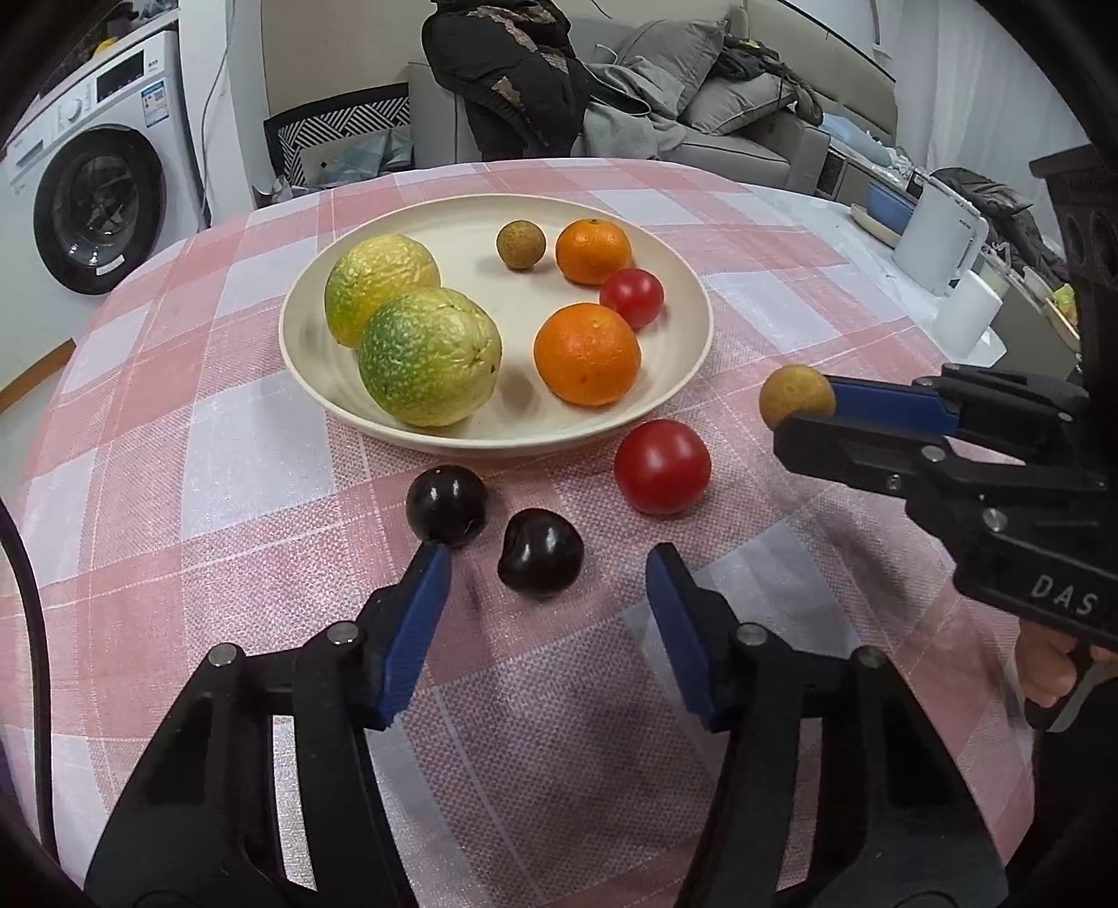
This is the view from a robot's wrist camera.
Give your best guess for how wide the dark glossy plum is. In cm, please. Spell it out. Two centimetres
Which of these two is further from the camera: the dark glossy plum, the cream round plate? The cream round plate
Straight-line distance, the cream round plate @ [671, 392] to the dark glossy plum @ [540, 550]? In cm, please. Spell it out. Seven centimetres
